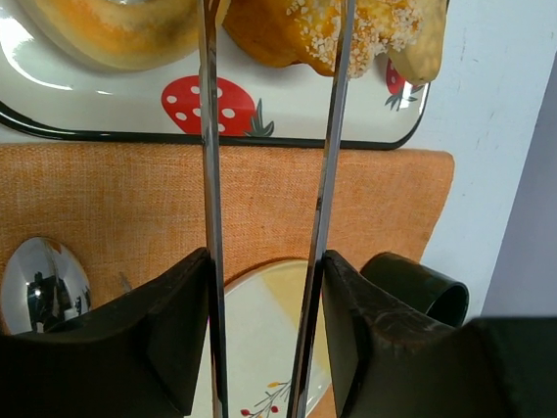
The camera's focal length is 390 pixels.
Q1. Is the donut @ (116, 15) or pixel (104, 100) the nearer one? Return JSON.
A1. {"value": "donut @ (116, 15)"}

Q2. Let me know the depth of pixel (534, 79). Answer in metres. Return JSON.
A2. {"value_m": 0.550}

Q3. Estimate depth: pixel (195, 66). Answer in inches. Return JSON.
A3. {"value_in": 9.1}

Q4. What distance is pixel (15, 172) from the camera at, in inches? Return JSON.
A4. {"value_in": 7.2}

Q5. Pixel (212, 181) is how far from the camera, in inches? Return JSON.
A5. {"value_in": 5.5}

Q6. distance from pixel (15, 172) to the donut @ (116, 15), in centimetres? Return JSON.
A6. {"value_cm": 8.9}

